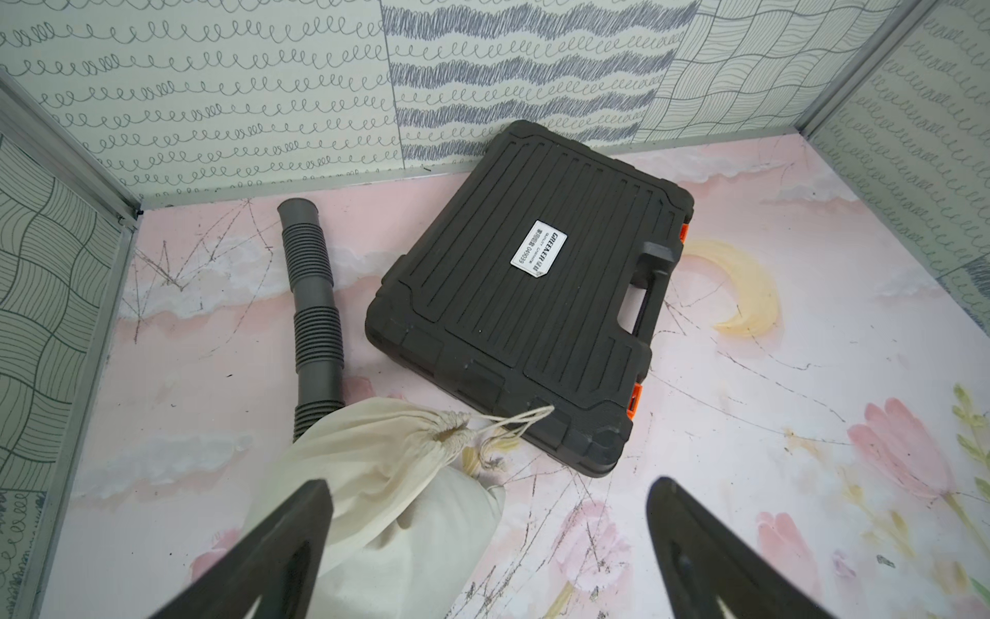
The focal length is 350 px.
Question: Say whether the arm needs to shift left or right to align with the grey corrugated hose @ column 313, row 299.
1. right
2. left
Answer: 2.

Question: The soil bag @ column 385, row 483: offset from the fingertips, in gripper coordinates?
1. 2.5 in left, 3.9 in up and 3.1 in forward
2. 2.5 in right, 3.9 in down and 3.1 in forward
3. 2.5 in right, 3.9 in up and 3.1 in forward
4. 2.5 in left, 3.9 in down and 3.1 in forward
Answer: 4.

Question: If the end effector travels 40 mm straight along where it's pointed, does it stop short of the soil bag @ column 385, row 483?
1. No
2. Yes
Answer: 2.

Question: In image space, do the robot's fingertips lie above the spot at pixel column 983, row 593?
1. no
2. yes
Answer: 2.

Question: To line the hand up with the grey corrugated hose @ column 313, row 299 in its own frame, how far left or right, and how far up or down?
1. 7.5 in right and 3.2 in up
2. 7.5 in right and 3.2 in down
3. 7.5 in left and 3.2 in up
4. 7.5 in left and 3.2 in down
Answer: 4.

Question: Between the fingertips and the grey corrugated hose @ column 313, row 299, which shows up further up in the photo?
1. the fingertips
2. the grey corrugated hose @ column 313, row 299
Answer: 2.

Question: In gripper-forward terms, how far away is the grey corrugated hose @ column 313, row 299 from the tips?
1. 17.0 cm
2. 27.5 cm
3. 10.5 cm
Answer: 2.

